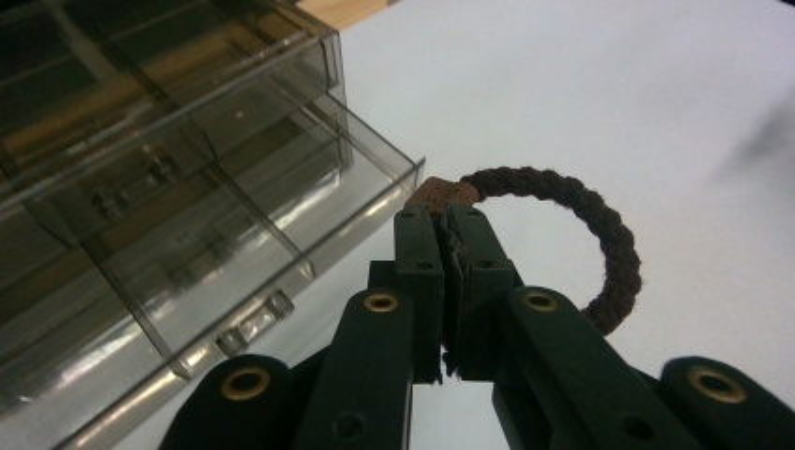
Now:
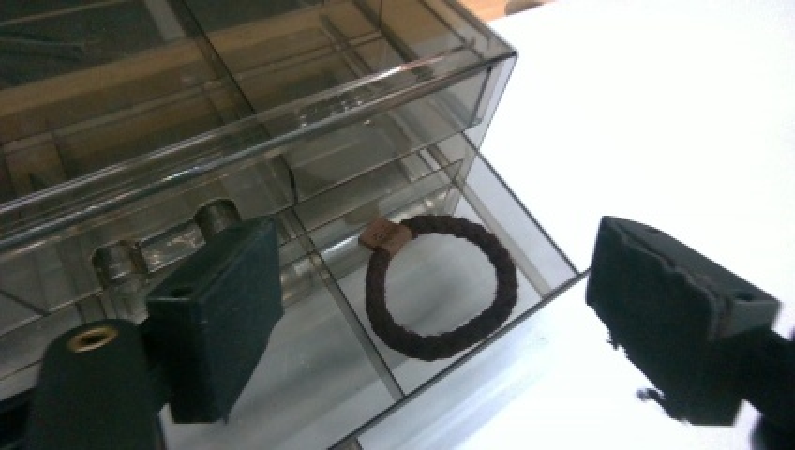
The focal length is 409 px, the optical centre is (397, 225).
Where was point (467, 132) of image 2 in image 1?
[331, 92]
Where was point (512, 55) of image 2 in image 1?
[334, 32]
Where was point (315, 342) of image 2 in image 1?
[268, 270]
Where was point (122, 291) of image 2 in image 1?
[113, 217]
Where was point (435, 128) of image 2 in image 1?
[305, 90]
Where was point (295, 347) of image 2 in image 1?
[253, 277]
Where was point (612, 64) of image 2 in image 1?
[475, 28]
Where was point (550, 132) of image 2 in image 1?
[429, 89]
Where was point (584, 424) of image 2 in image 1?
hidden
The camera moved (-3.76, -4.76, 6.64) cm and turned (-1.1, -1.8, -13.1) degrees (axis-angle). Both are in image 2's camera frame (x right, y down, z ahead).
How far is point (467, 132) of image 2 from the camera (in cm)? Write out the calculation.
Match in image 1: (331, 92)
Lens distortion: small
With the camera's turn undone = (331, 92) rotated by (1.1, 1.8, 13.1) degrees = (376, 74)
Disparity in x = 376 - 467 = -91 px
Pixels from centre = 376 - 397 = -21 px
Depth = (focal length × move right - pixels from centre × move ahead) / disparity = (409 × (-3.76) - (-21) × 6.64) / (-91) = (-1537.84 - (-139.44)) / (-91) = -1398.4 / (-91) = 15.4 cm
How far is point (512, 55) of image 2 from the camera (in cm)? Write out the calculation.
Match in image 1: (334, 32)
Lens distortion: small
With the camera's turn undone = (334, 32) rotated by (1.1, 1.8, 13.1) degrees = (393, 15)
Disparity in x = 393 - 512 = -119 px
Pixels from centre = 393 - 397 = -4 px
Depth = (focal length × move right - pixels from centre × move ahead) / disparity = (409 × (-3.76) - (-4) × 6.64) / (-119) = (-1537.84 - (-26.56)) / (-119) = -1511.28 / (-119) = 12.7 cm
